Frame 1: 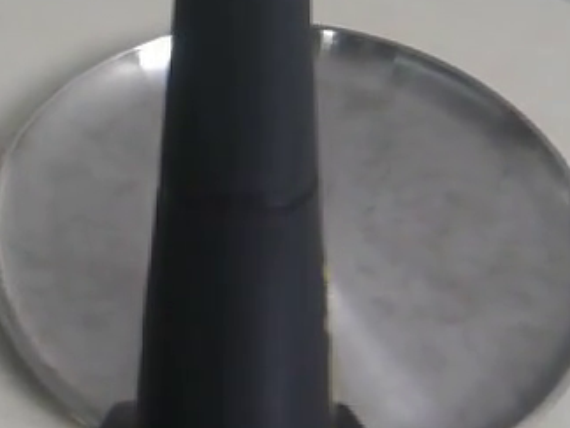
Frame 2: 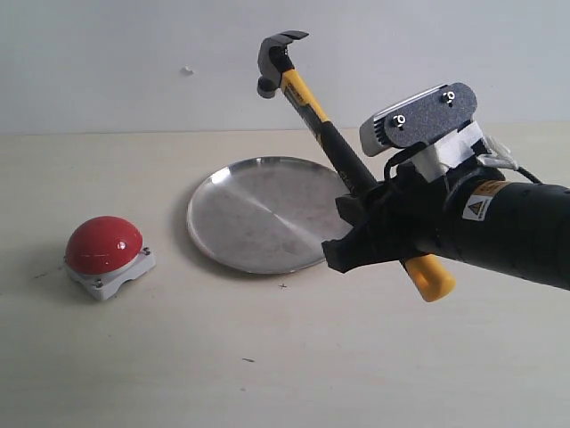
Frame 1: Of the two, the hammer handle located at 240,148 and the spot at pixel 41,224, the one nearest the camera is the hammer handle located at 240,148.
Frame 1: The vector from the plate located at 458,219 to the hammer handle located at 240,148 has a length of 31.5 centimetres.
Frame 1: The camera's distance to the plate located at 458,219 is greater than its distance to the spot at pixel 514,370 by 5.5 centimetres.
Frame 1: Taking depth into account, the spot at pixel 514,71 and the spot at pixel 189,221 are 41.7 centimetres apart.
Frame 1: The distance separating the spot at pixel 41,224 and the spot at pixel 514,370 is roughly 20.2 centimetres.
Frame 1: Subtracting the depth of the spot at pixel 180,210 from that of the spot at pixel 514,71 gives 38.6 centimetres.
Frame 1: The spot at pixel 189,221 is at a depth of 9.0 centimetres.
